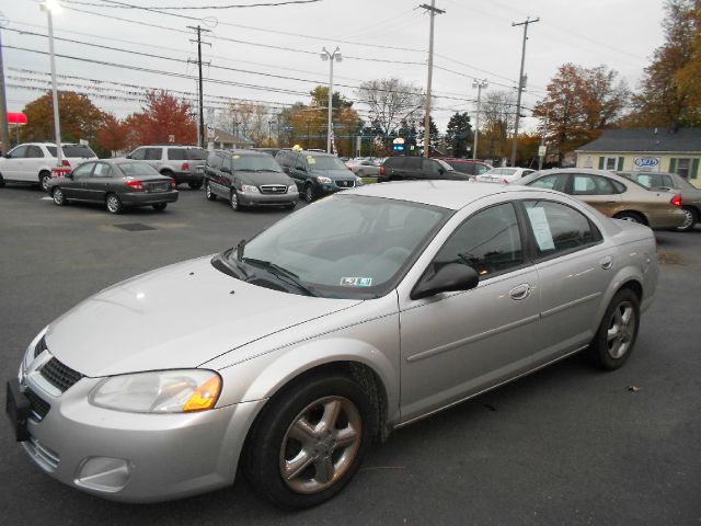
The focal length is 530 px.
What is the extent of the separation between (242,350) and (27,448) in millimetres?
1107

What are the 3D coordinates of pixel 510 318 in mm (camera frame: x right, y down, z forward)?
(1010, 348, 3340)

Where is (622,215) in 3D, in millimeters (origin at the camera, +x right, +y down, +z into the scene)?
(5923, -1037, 11547)

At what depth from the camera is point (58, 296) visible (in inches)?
251

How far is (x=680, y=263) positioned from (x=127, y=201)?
13009mm

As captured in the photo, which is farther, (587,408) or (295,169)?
(295,169)

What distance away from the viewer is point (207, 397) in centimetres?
224

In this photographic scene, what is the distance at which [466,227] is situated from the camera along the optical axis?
10.8ft

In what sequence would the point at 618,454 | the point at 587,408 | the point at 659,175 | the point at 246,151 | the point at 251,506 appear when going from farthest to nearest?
the point at 246,151 → the point at 659,175 → the point at 587,408 → the point at 618,454 → the point at 251,506

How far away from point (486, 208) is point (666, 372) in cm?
237

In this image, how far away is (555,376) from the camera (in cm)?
430

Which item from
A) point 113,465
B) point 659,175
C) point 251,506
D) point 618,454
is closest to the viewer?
point 113,465

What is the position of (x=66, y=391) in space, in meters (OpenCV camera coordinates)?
(-1.24, 0.56, 2.32)

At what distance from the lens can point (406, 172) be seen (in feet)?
78.9

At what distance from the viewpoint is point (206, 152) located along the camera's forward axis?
23.0 metres

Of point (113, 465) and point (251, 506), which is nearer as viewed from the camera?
point (113, 465)

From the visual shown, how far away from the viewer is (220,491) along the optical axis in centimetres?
271

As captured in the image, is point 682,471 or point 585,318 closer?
point 682,471

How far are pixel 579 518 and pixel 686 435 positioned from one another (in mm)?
1329

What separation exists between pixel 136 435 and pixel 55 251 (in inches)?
332

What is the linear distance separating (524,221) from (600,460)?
157 cm

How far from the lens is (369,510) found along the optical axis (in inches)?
103

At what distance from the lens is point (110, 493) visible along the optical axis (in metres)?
2.19
